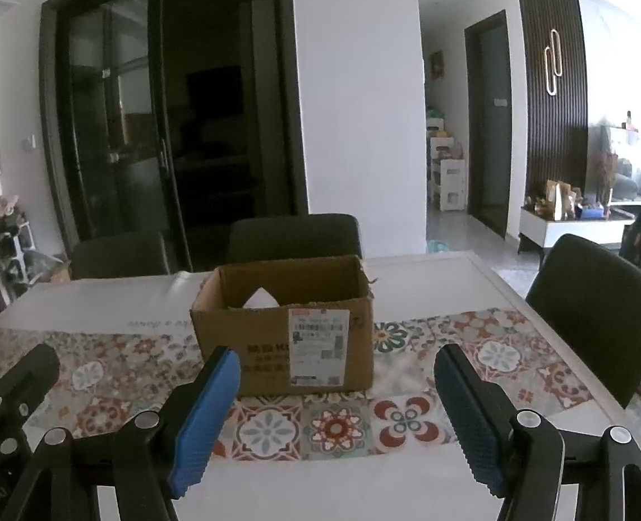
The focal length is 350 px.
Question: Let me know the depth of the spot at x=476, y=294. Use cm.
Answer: roughly 68.2 cm

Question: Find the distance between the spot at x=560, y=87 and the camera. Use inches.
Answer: roughly 79.2 in

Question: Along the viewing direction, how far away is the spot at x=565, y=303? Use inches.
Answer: roughly 22.2 in

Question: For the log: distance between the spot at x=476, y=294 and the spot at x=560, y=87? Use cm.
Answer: roughly 252.6 cm

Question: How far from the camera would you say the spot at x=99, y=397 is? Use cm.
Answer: roughly 46.4 cm

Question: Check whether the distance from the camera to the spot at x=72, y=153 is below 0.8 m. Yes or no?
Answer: no

